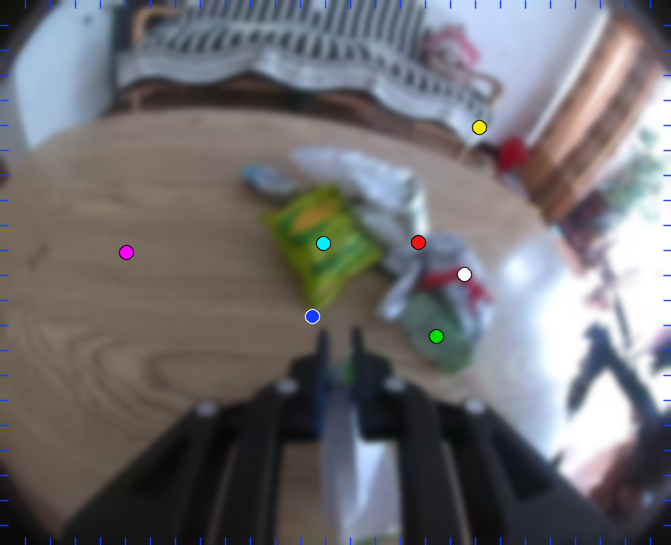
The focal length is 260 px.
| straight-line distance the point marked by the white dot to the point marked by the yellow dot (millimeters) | 1147 |
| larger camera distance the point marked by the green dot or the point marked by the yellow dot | point marked by the yellow dot |
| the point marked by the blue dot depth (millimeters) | 201 |
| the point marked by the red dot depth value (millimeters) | 224 |
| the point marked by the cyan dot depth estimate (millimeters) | 184 |
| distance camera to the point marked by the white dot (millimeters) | 209 |
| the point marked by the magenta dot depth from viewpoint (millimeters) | 174 |
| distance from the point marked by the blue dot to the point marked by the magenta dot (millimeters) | 180 |
